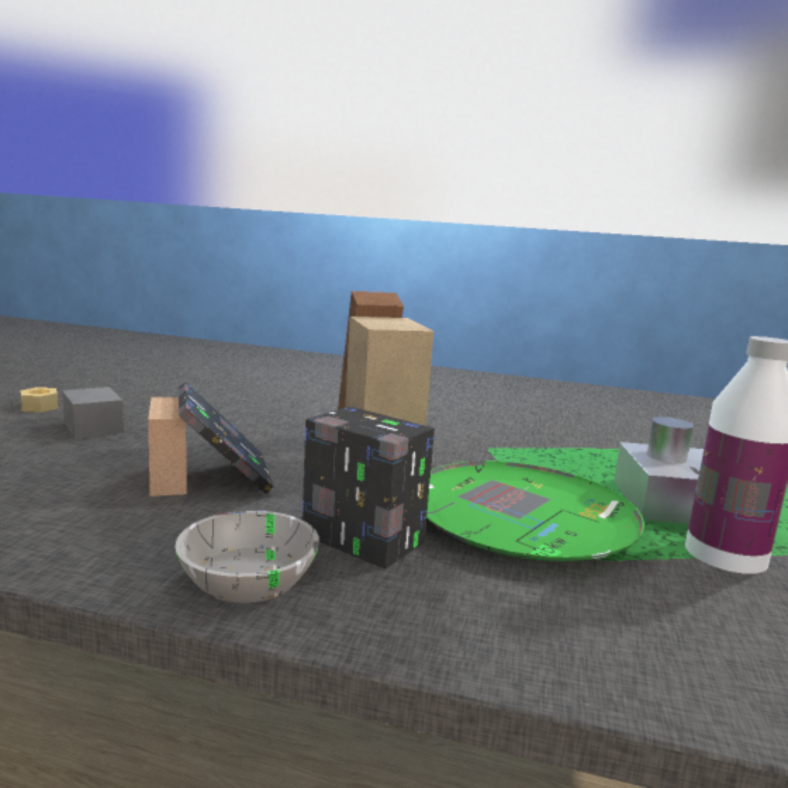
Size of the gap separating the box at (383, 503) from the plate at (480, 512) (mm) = 8
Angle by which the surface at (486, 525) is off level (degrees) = 0
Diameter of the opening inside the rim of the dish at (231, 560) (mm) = 89
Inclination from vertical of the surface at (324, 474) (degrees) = 0
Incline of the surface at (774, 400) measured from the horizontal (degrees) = 63
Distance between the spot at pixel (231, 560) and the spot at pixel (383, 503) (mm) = 116
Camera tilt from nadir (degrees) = 76
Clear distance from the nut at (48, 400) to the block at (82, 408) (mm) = 55
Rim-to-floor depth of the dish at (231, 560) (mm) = 23
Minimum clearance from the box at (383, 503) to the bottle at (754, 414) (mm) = 220
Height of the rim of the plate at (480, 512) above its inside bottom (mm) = 12
